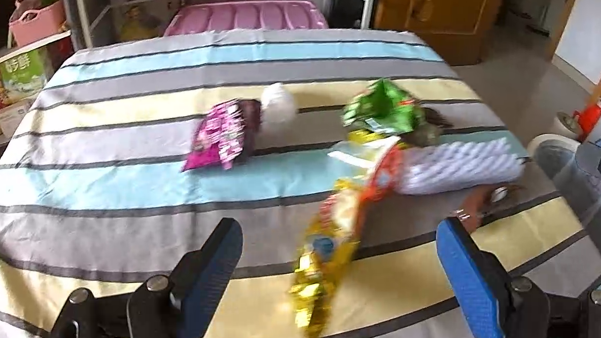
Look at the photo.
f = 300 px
Prompt: Width across the green wrapper, please. In inches, please.
Response: around 2.2 inches

Prompt: For this image, determine the depth of the green wrapper. In inches, please.
Response: around 9.0 inches

